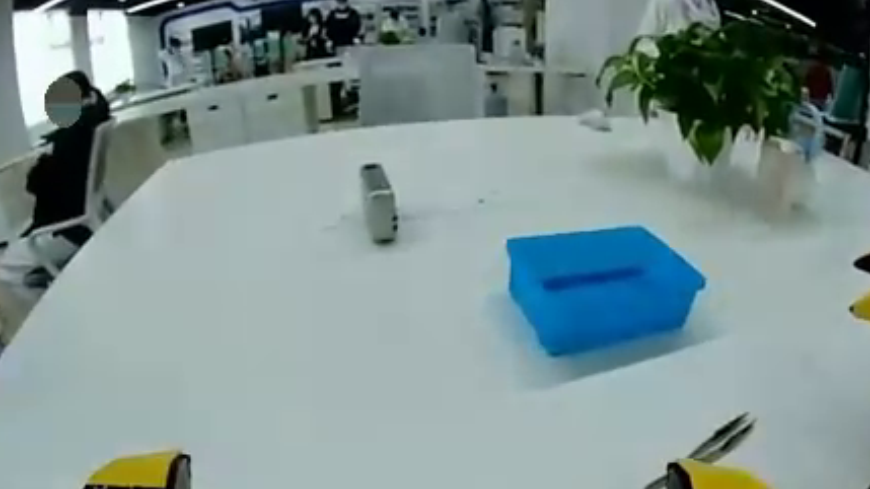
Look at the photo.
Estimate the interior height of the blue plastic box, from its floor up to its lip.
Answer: 2.0 in
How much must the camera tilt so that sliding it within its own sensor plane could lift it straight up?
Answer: 29°
